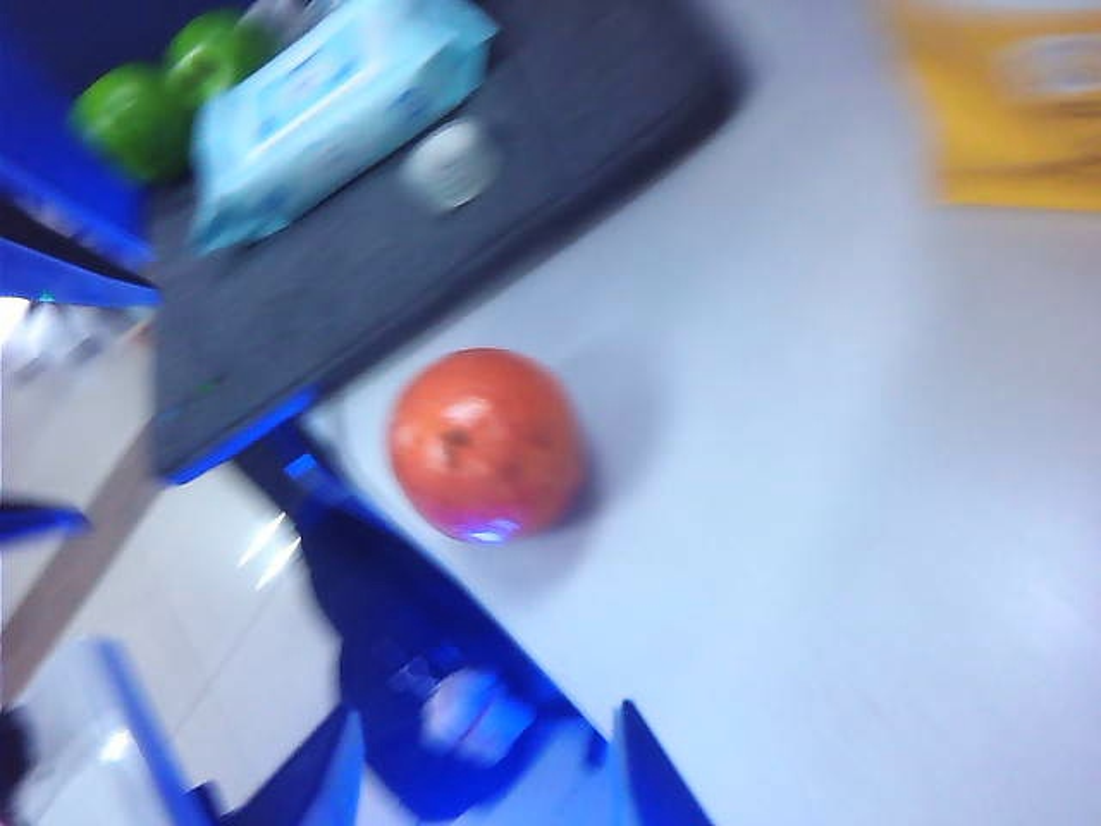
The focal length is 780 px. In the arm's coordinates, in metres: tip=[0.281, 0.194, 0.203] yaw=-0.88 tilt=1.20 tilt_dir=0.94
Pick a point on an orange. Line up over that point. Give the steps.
Orange: at (485, 444)
Spot straight below the gripper: below the picture
Error right in the picture ~ -0.093 m
Error up in the picture ~ 0.123 m
Picture right, in the arm's axes = (cos(yaw), sin(yaw)) = (cos(-0.88), sin(-0.88)) = (0.637, -0.771)
Picture up, in the arm's axes = (-sin(yaw), cos(yaw)) = (0.771, 0.637)
Move = error right * picture right + error up * picture up = -0.093 * (0.637, -0.771) + 0.123 * (0.771, 0.637) = (0.036, 0.150) m
Target = tip + move = (0.281, 0.194) + (0.036, 0.150) = (0.317, 0.344) m
Length of the move = sqrt(0.036**2 + 0.150**2) = 0.154 m
Lined up before the move (within 0.02 m)? 0.154 >= 0.02, so no
